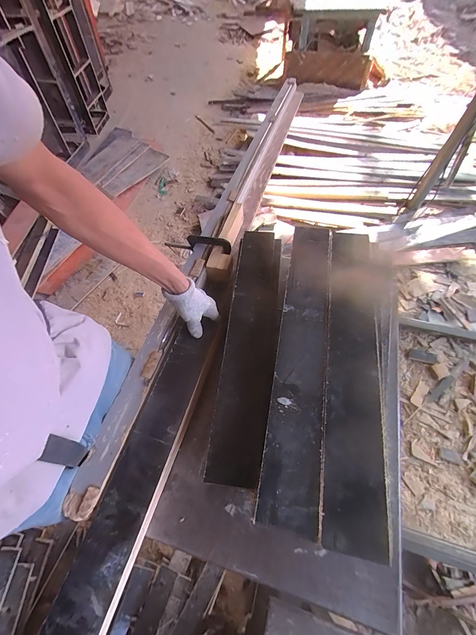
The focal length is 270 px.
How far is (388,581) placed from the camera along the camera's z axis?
0.41 meters

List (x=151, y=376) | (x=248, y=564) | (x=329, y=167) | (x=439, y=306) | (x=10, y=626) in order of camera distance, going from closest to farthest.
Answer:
(x=248, y=564) < (x=151, y=376) < (x=10, y=626) < (x=439, y=306) < (x=329, y=167)

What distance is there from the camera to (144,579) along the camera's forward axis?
862 mm

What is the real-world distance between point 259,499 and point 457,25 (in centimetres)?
246.0

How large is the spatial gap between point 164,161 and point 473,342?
260.8 centimetres

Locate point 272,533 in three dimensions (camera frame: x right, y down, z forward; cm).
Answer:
(6.0, 37.1, 46.1)

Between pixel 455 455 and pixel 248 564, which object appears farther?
pixel 455 455

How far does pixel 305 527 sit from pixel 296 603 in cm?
20.5

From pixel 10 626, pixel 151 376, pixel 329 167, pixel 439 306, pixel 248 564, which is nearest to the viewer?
pixel 248 564

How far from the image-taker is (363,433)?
1.278 ft

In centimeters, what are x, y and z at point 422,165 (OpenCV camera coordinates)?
(126.3, -103.9, 183.9)

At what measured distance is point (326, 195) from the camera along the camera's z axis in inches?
75.30

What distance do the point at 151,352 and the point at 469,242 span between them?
1942 millimetres

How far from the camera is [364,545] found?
0.32 metres

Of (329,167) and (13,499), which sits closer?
(13,499)

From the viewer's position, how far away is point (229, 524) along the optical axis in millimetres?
474

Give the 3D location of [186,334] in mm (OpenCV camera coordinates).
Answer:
(-117, 38, 610)

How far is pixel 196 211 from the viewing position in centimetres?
206.8

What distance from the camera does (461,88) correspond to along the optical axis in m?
1.70

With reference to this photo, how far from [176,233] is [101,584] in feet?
6.36

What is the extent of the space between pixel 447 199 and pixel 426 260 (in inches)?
21.38

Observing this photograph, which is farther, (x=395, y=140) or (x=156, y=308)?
(x=395, y=140)

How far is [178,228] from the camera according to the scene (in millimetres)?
2005
